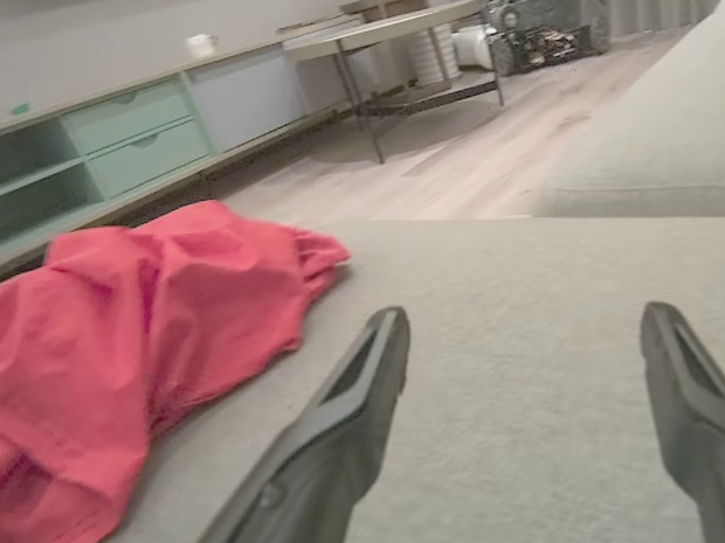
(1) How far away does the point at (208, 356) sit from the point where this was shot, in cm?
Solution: 35.4 centimeters
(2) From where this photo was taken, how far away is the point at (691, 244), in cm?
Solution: 31.5 centimeters
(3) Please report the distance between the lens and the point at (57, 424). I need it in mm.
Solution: 326 millimeters
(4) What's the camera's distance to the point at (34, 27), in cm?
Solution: 235.3 centimeters
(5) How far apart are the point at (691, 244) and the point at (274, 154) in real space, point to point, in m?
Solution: 2.832 meters
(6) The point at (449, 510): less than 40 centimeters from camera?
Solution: yes
